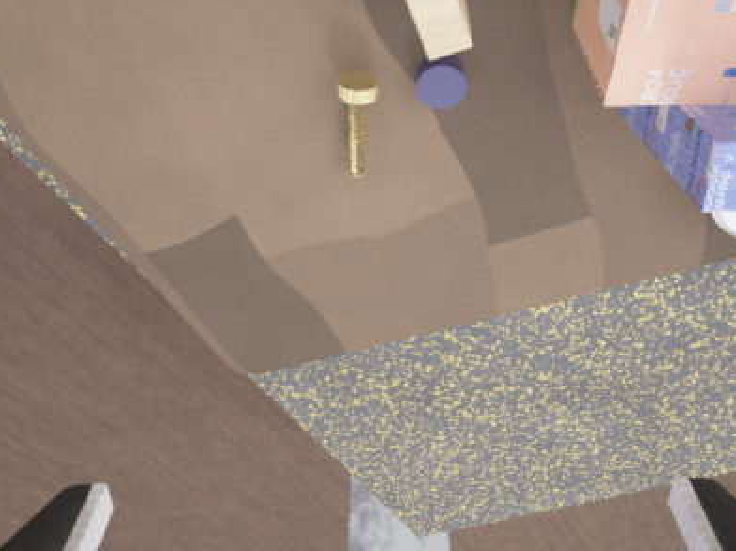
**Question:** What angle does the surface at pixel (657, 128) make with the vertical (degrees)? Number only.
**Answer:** 0

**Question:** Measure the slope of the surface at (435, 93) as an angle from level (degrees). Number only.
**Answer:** 0

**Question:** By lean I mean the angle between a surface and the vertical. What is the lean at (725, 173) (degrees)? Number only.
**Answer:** 75

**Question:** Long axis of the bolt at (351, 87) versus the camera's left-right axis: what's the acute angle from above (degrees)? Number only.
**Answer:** 88

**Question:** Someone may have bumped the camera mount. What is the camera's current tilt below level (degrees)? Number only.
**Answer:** 43

